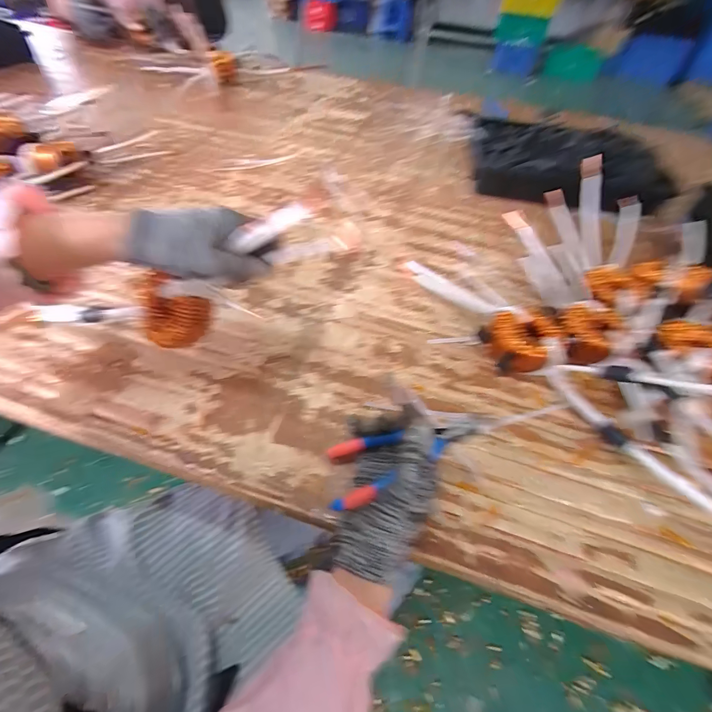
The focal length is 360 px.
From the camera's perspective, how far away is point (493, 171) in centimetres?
65.3

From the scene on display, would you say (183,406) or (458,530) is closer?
(458,530)

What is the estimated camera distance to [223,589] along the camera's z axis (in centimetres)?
40.3

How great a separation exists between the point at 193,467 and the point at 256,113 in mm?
861

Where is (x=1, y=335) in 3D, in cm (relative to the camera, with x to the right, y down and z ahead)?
(-40.9, -2.3, 40.9)

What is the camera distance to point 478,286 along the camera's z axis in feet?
1.733

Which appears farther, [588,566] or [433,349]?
[433,349]

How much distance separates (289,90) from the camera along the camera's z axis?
0.946 metres

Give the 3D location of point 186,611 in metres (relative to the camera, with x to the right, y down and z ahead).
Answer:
(-0.179, 0.269, 0.374)

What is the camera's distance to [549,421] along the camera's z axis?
394 mm

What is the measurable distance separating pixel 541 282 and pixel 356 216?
316 millimetres

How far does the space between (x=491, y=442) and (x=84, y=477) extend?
3.512ft

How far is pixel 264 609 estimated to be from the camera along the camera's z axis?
425 millimetres

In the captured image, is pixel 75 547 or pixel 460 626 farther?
pixel 460 626

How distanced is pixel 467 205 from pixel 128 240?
0.565 metres

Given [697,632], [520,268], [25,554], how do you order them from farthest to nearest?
[520,268] → [25,554] → [697,632]

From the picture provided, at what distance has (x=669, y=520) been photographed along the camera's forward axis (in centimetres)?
33.8

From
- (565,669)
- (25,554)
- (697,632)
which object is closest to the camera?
(697,632)

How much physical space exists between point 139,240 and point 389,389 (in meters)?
0.275

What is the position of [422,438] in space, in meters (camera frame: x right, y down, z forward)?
(0.053, 0.066, 0.281)

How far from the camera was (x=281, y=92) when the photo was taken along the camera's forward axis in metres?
0.942

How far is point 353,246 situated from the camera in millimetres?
559

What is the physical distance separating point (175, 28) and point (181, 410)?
1.316 meters
